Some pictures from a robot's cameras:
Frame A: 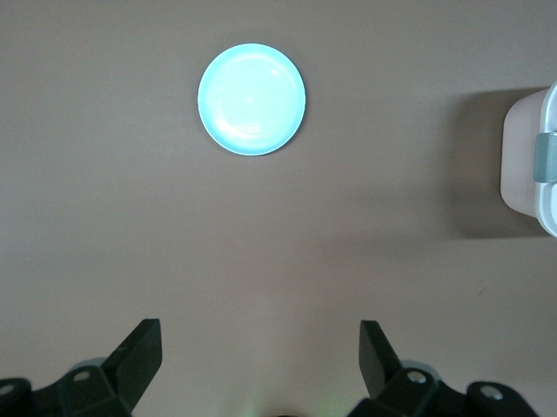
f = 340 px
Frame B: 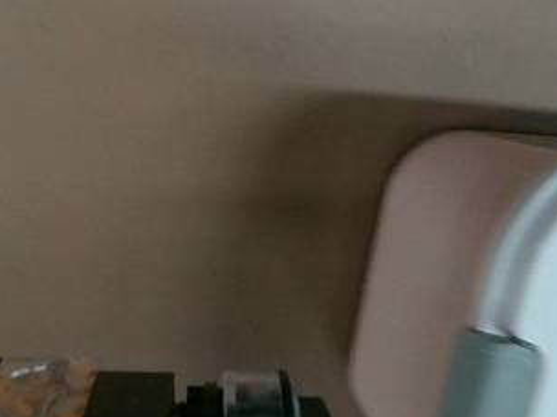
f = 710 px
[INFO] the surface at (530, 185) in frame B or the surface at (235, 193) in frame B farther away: The surface at (235, 193) in frame B.
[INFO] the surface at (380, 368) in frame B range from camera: 42 centimetres.
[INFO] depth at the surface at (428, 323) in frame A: 64 centimetres.
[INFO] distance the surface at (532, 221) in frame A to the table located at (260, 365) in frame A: 58 centimetres.
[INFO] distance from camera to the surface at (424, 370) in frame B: 37 centimetres.
